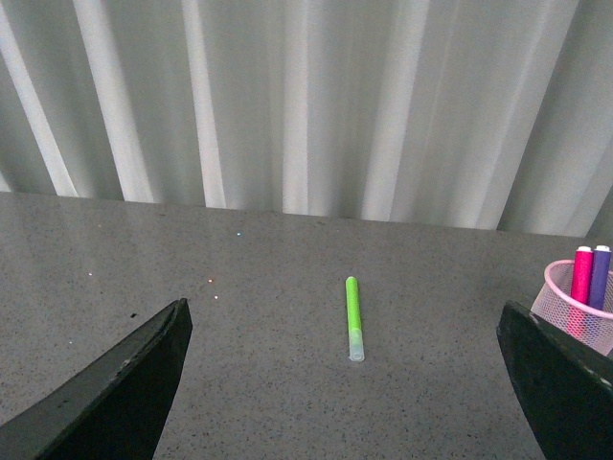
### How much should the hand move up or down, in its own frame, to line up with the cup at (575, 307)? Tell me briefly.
It's 18.0 cm down.

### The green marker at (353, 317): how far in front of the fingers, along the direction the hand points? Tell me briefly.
27.1 cm more.

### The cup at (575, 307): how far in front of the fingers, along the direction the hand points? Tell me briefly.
21.3 cm more.

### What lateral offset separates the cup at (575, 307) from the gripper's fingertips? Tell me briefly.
Looks like 25.9 cm right.

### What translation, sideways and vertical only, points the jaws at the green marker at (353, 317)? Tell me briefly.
The move is 4.9 cm right and 24.5 cm down.

